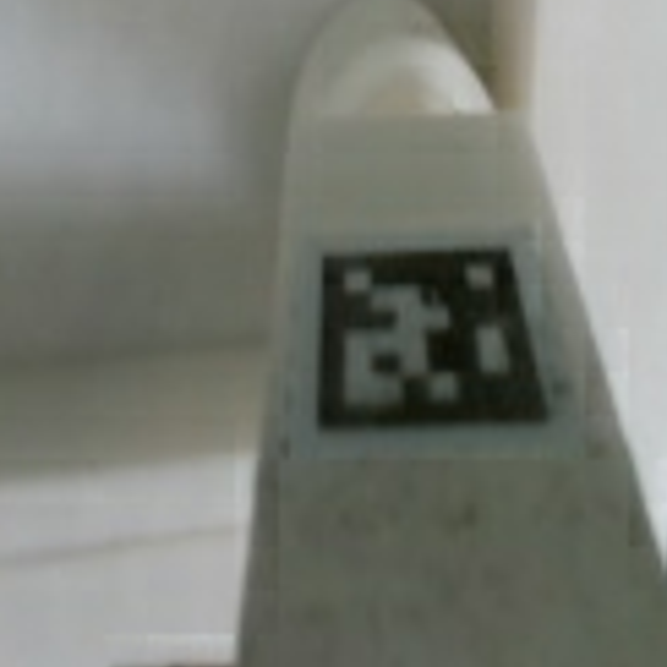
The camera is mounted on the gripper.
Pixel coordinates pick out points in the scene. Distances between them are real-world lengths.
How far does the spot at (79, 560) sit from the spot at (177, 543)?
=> 0.014 meters
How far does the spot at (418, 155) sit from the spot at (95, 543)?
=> 0.062 meters
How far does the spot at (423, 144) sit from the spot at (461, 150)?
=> 0.005 meters
